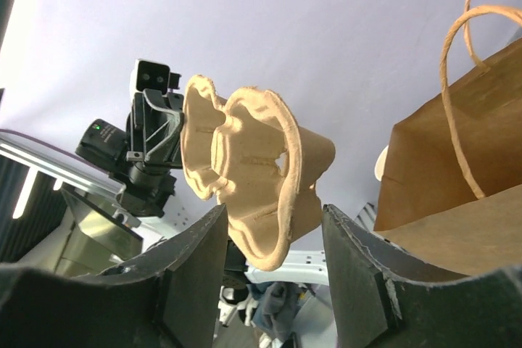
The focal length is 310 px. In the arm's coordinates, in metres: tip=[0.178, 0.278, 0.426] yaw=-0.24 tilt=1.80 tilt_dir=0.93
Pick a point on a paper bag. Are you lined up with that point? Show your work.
Paper bag: pixel (519, 101)
Spot straight below the gripper: (286, 216)
Error right in the image ~ 0.125 m
Error up in the image ~ 0.122 m
Image right, in the arm's axes = (cos(yaw), sin(yaw)) = (cos(-0.24), sin(-0.24)) = (0.971, -0.238)
Image up, in the arm's axes = (-sin(yaw), cos(yaw)) = (0.238, 0.971)
Move = error right * image right + error up * image up = 0.125 * (0.971, -0.238) + 0.122 * (0.238, 0.971) = (0.150, 0.089) m
Target = tip + move = (0.178, 0.278) + (0.150, 0.089) = (0.328, 0.367) m
Distance to move = sqrt(0.150**2 + 0.089**2) = 0.174 m
Lined up (within 0.02 m)? 0.174 >= 0.02, so no
